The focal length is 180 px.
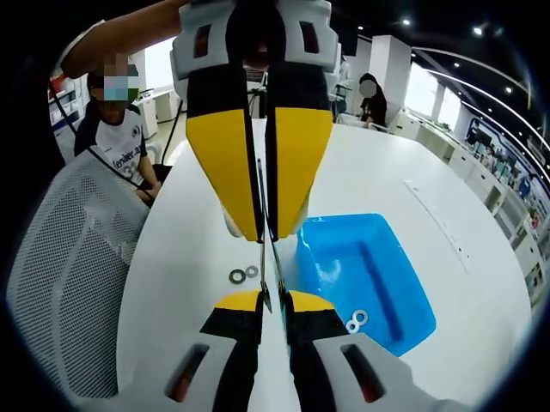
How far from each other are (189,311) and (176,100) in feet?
15.244

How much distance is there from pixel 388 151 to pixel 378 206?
37.7 cm

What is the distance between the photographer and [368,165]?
43.3 cm

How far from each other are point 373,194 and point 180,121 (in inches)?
159.95

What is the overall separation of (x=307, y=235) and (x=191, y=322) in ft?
0.535

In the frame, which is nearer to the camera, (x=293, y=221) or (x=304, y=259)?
(x=293, y=221)

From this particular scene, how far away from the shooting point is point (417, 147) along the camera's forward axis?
70.0 centimetres

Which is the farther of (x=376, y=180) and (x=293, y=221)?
(x=376, y=180)

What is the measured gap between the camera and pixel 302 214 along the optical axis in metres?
0.064

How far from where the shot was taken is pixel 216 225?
24.9cm

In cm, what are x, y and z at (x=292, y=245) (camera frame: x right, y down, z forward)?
(2.0, 4.8, 23.5)

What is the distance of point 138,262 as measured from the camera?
0.186 m

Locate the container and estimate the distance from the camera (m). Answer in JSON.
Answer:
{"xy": [378, 258], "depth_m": 0.205}

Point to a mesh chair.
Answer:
[70,275]

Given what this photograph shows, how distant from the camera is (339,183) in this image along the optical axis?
1.155 ft

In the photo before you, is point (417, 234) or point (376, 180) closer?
point (417, 234)

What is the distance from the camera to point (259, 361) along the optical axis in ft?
0.411

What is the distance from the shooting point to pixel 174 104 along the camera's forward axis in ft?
10.468

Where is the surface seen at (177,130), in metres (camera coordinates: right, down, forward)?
(-1.783, -1.395, 2.679)
